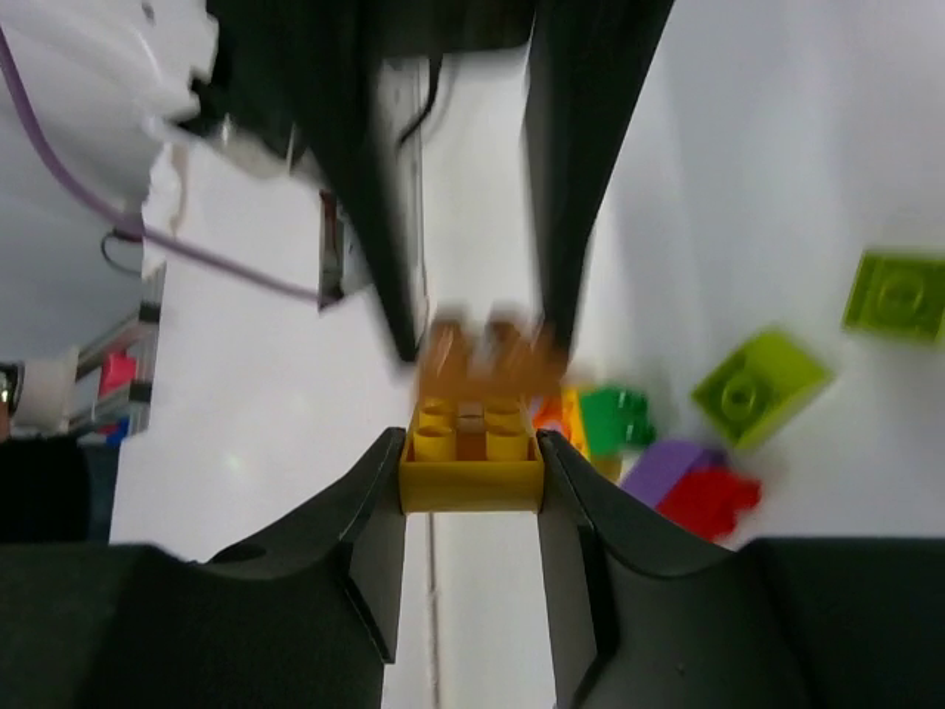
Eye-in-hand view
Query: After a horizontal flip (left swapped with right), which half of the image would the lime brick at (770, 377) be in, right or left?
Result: left
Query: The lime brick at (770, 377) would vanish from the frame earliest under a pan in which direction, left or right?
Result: left
